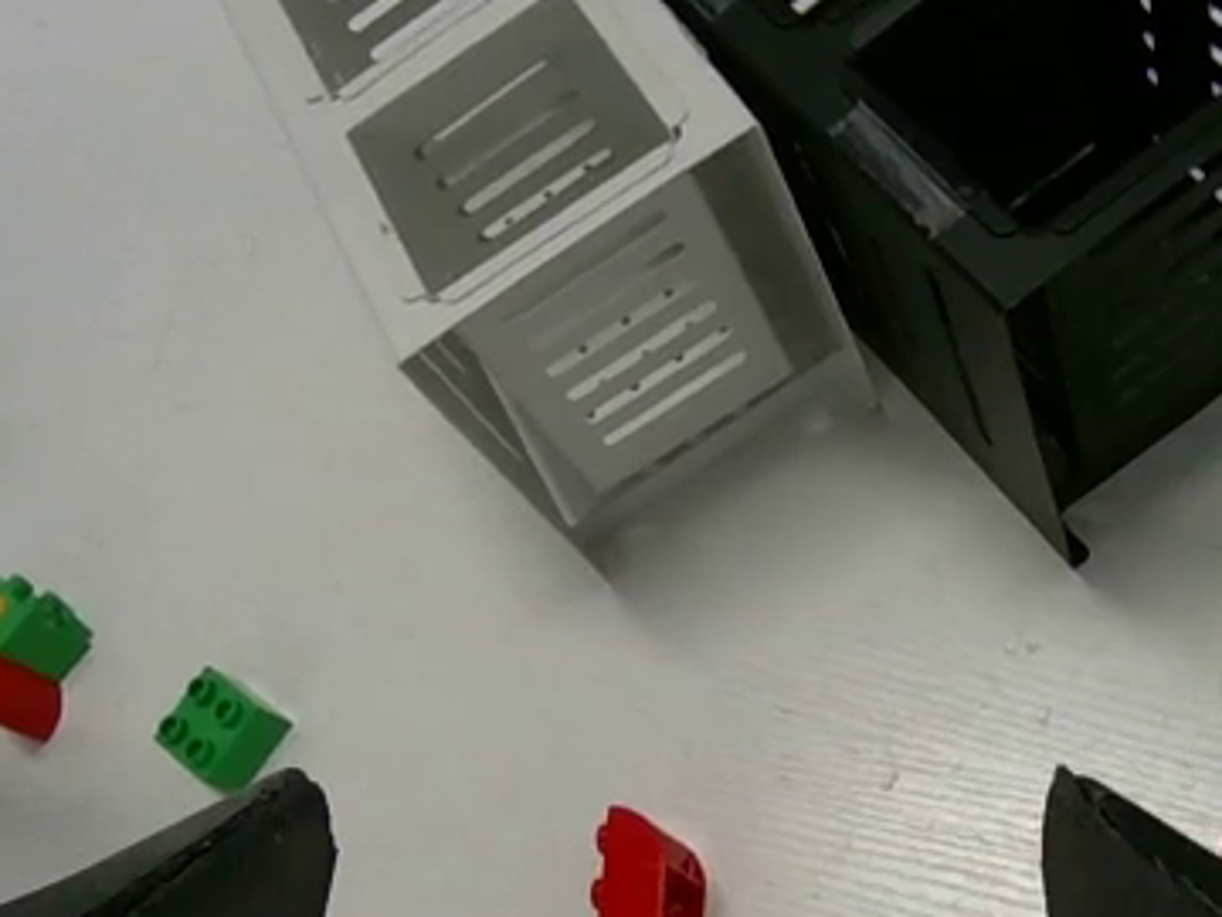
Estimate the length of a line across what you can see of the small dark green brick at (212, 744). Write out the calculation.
Physical span ≈ 3.3 cm
Edge pixels: (190, 774), (249, 695)
Apparent span = √((249 - 190)² + (774 - 695)²) = 99 px
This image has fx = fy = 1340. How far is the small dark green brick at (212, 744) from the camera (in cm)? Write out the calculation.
Distance from the camera = focal length · physical span / apparent span = 1340 · 3.3 / 99 = 44.7 cm
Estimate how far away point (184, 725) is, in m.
0.457
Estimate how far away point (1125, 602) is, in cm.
38.2
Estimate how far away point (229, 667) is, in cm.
48.6
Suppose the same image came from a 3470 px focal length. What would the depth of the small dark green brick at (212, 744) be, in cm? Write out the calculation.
Distance from the camera = focal length · physical span / apparent span = 3470 · 3.3 / 99 = 115.7 cm
